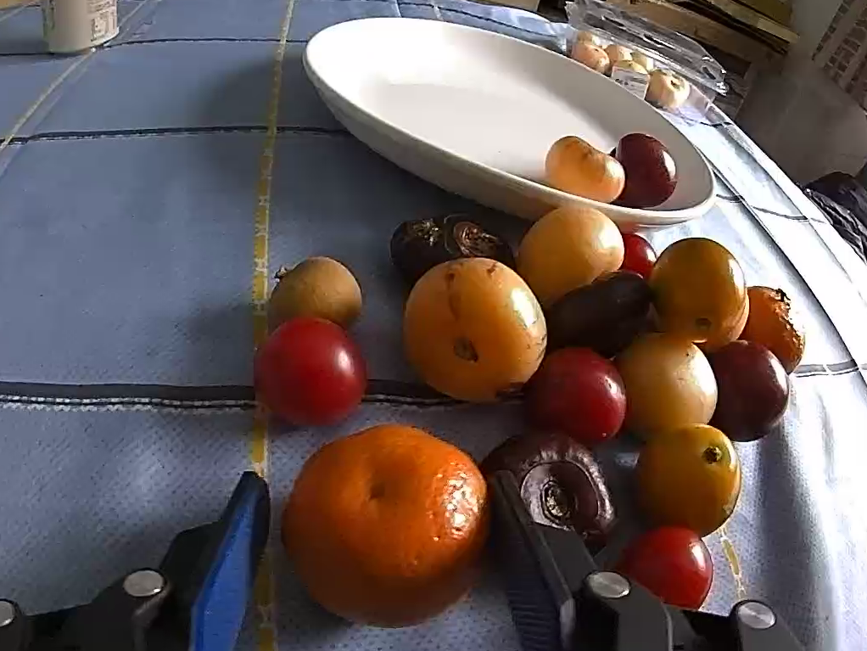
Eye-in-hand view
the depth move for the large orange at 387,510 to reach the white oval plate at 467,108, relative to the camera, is farther
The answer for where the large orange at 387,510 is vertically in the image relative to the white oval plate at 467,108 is down.
